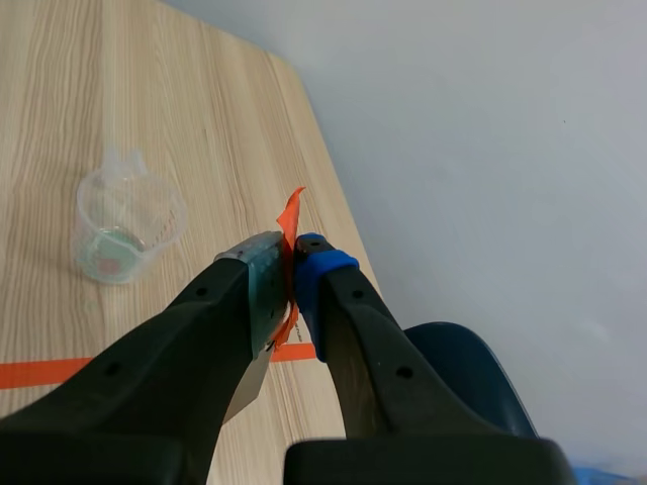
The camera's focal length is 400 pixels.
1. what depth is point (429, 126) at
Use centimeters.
90 cm.
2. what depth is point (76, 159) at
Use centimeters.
44 cm.
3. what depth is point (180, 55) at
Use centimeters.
66 cm.
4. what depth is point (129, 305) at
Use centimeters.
38 cm.
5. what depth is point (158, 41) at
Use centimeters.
64 cm.
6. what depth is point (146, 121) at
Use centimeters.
53 cm.
